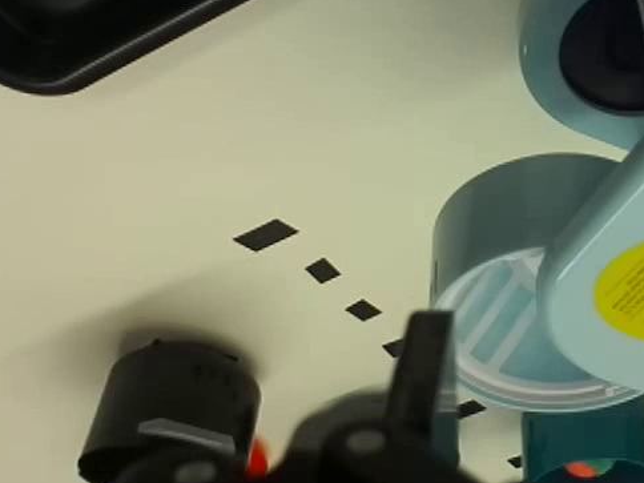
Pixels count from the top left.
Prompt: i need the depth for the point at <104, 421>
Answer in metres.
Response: 0.702 m.

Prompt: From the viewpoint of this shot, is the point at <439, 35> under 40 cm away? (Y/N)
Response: N.

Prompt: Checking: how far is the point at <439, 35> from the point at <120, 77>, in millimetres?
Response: 178 mm.

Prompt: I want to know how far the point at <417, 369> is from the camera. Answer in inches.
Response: 5.3 in.

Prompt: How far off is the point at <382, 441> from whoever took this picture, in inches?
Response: 4.6 in.

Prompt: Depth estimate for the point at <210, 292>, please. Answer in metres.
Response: 0.703 m.

